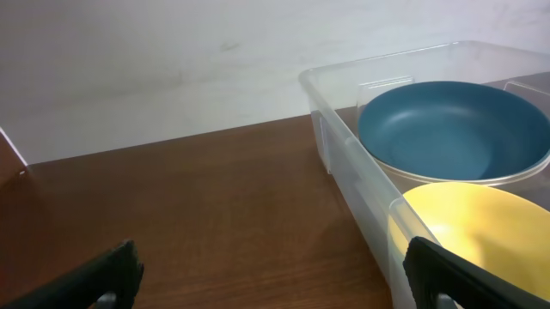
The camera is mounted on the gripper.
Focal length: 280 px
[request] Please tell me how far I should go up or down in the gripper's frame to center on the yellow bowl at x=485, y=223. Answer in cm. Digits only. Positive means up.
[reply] -9.0
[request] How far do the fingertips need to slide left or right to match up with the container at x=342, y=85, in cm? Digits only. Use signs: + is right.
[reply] +10.4
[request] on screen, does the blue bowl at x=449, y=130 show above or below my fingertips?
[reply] above
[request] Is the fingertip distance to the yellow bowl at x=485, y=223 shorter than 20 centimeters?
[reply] no
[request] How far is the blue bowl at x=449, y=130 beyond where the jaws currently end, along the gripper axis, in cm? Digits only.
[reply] 29.6
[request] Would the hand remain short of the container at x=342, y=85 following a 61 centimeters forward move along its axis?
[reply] no
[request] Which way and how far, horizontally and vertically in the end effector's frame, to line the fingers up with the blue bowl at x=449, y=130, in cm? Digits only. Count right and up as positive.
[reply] [+24.5, -6.8]
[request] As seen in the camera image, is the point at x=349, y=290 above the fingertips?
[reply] no
